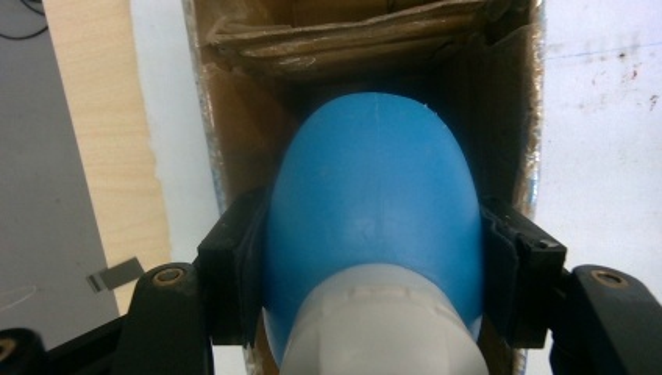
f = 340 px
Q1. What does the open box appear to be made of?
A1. It appears to be made of brown cardboard.

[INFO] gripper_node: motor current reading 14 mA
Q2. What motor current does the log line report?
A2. 14 mA

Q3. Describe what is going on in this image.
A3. A black two-fingered gripper holds a blue bottle with a whitish cap above or inside an open cardboard box. The box rests on a pale surface, with a strip of light wood and a grey area at the left.

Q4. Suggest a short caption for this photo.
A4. Gripper holding a blue bottle at an open box

Q5. how far away is the blue bottle @ (x=372, y=194) from pixel (x=511, y=274)
A5. around 3.6 cm

